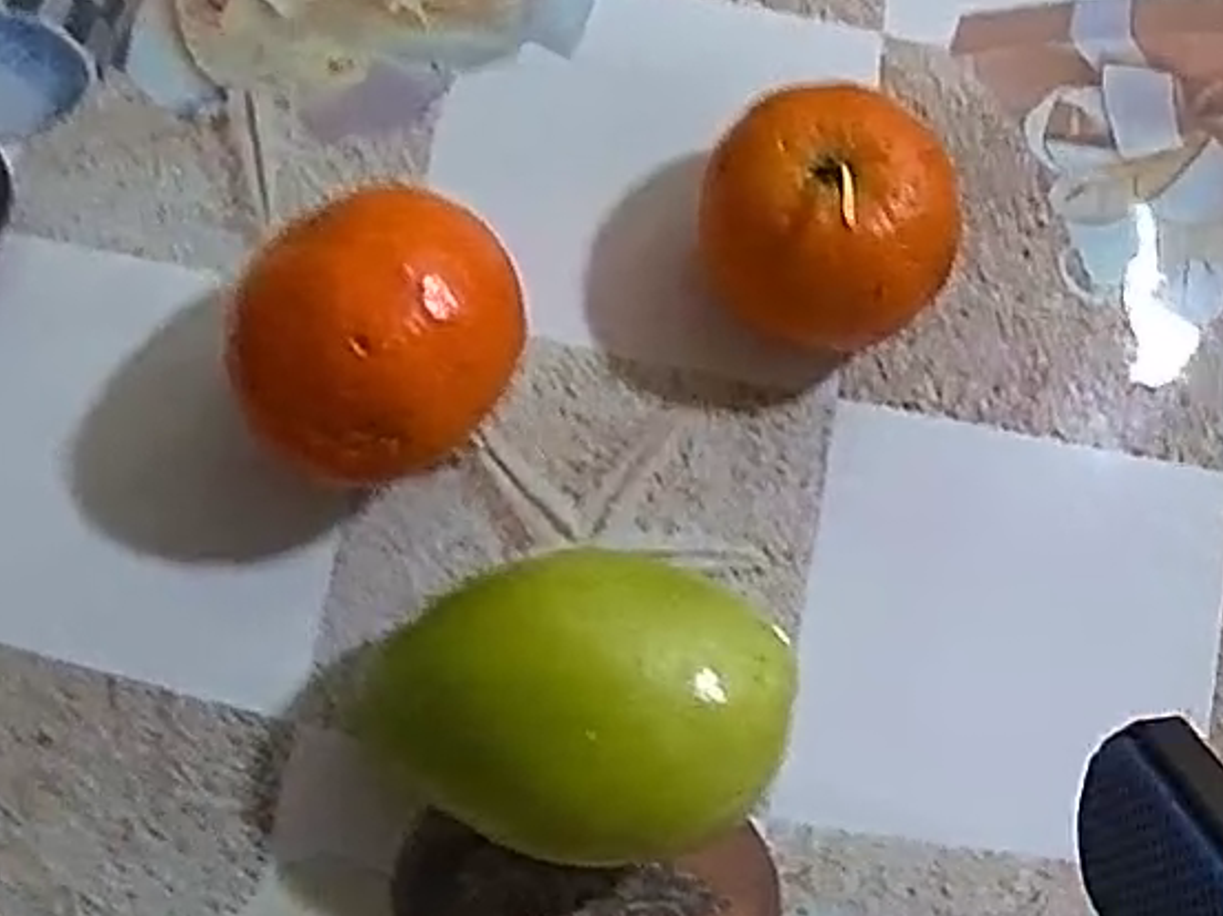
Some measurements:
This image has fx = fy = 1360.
**Give the depth of the green fruit at (587, 702) relative to the camera. I need it in millimeters. No need to be exact.**
150 millimetres

**Is the width of the green fruit at (587, 702) above 70 millimetres? True or false?**
False

